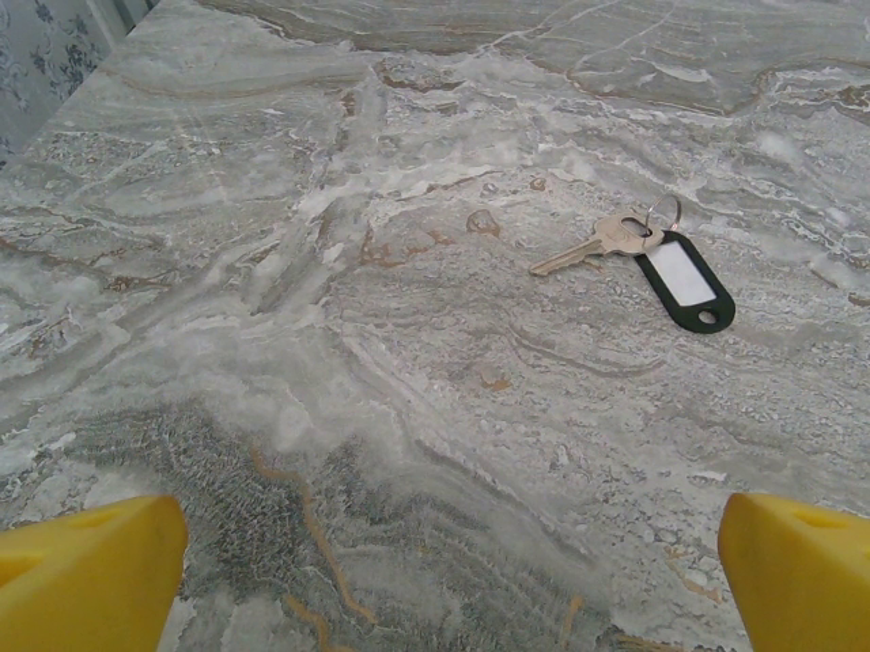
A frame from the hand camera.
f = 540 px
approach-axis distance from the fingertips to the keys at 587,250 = 0.130 metres
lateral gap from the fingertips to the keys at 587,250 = 0.053 metres right
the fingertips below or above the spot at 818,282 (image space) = below
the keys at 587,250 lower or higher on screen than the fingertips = higher
